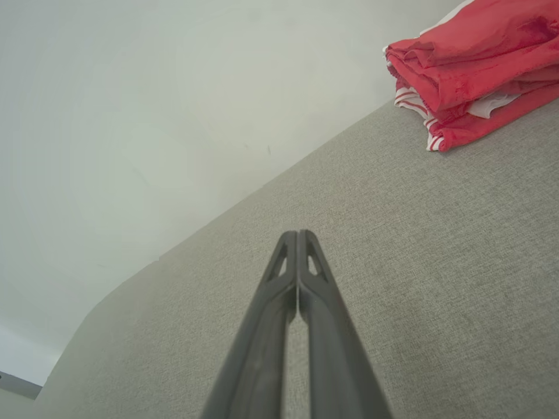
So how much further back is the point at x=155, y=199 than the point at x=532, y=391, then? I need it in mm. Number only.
573

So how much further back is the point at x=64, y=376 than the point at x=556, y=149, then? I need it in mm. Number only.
278

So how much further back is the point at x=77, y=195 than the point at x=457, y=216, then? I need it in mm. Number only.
502

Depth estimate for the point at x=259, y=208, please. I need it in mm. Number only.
402

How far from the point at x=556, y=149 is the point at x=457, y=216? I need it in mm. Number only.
80

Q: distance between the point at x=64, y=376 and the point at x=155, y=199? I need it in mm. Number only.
365

